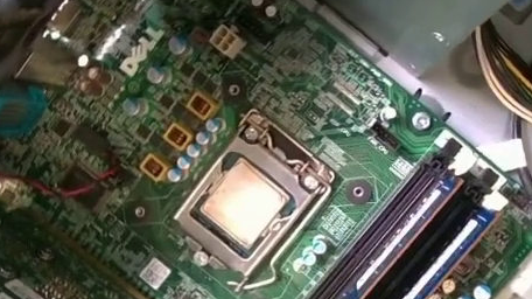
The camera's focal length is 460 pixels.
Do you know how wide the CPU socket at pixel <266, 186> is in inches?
2.6 inches
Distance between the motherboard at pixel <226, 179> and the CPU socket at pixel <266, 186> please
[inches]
0.7 inches
